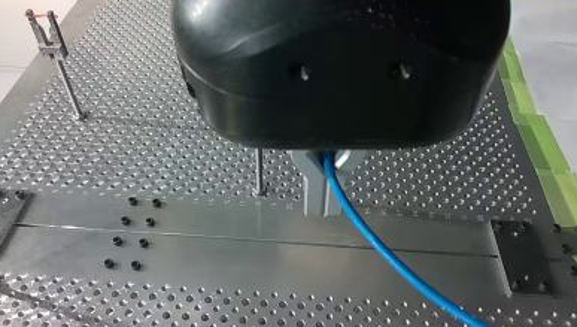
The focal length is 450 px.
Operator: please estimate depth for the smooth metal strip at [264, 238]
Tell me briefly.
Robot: The smooth metal strip at [264, 238] sits 54.1 centimeters from the camera.
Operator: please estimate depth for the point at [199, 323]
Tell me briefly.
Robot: The point at [199, 323] sits 46.5 centimeters from the camera.
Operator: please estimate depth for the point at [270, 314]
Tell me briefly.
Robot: The point at [270, 314] sits 47.5 centimeters from the camera.
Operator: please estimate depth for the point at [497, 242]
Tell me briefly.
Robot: The point at [497, 242] sits 54.4 centimeters from the camera.
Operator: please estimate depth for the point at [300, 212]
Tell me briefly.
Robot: The point at [300, 212] sits 56.8 centimeters from the camera.
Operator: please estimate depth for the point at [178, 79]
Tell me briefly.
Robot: The point at [178, 79] sits 75.0 centimeters from the camera.
